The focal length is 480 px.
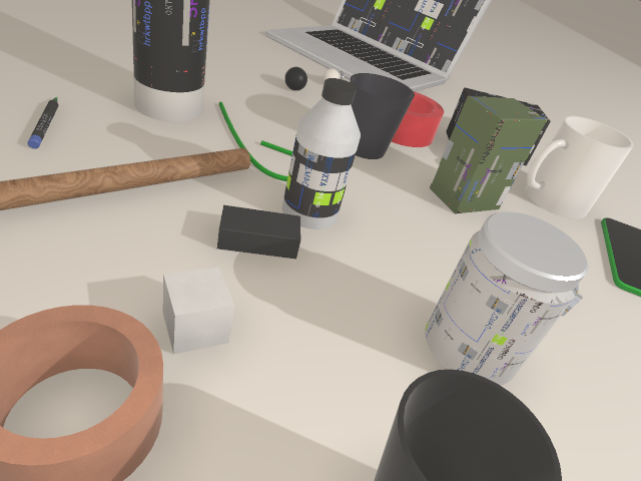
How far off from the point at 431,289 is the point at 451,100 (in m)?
0.572

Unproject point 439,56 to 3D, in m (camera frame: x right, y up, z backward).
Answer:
(0.247, 0.383, -0.992)

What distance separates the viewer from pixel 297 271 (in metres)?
0.443

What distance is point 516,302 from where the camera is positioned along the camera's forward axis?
0.322 meters

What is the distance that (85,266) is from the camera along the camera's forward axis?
0.393 meters

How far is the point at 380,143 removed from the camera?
0.636 meters

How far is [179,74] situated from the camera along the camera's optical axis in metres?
0.581

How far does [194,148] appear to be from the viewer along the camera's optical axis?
57.5cm

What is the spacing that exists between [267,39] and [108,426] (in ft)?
2.904

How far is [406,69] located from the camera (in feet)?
3.181

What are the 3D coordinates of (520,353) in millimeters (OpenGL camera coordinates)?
(148, -83, -353)

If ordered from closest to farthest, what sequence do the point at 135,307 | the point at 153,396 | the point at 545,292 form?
the point at 153,396 < the point at 545,292 < the point at 135,307

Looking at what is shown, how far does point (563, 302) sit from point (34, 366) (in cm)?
34.5

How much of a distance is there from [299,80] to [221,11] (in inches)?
17.01

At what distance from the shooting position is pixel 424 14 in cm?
100.5

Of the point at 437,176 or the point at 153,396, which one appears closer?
the point at 153,396

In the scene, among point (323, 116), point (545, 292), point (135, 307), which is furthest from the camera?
point (323, 116)

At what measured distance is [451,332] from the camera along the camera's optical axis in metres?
0.368

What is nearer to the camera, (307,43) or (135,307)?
(135,307)

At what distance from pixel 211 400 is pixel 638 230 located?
0.603m

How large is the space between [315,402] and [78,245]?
0.244 metres

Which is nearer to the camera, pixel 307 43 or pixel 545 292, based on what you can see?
pixel 545 292

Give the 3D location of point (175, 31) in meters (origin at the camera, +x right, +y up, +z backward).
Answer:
(-0.167, 0.240, -0.548)
